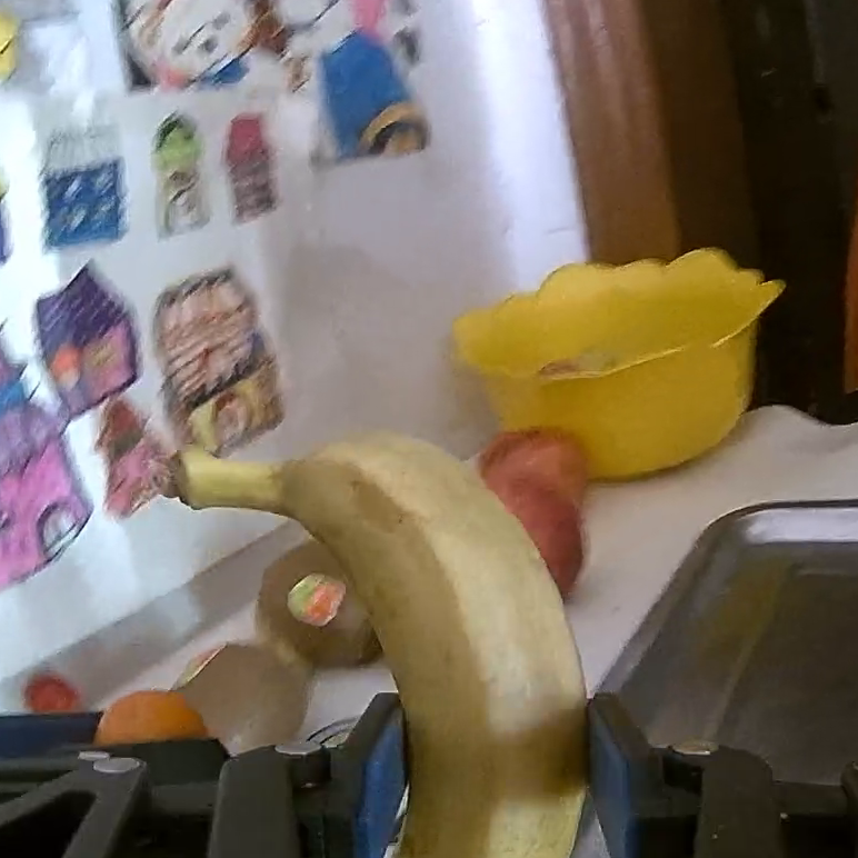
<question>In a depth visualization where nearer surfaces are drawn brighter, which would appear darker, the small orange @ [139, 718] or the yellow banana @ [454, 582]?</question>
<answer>the small orange</answer>
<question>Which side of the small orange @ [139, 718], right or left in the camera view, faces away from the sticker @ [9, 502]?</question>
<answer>right</answer>
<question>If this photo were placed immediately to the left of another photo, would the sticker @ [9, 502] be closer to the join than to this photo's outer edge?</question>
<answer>no</answer>
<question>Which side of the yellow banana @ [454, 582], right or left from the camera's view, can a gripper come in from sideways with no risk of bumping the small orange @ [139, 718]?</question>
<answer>right</answer>
